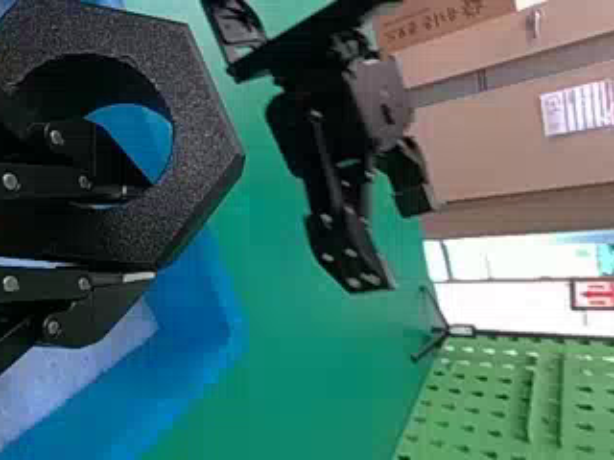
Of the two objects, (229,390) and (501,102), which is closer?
(229,390)

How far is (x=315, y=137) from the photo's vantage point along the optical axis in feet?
0.670

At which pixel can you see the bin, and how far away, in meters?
(190, 317), 0.373 meters

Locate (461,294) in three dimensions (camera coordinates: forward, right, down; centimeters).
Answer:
(155.8, 58.9, 24.5)

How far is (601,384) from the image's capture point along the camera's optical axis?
789 millimetres

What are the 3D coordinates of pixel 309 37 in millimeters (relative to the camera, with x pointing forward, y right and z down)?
(198, 1, -92)

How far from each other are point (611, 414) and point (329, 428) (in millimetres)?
529

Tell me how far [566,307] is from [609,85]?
1216mm

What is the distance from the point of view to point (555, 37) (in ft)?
6.303

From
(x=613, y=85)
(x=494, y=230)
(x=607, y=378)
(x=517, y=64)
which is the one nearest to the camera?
(x=607, y=378)

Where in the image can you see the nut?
(200,144)

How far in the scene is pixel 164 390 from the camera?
0.316 metres

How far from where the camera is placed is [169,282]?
37.0 centimetres

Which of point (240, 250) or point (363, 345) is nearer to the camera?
point (240, 250)

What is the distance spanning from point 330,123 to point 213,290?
0.654 ft

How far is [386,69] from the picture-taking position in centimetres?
22.9

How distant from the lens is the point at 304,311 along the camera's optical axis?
0.607 m

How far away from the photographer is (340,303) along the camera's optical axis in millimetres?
689

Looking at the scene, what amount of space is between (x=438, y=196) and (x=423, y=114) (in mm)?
479
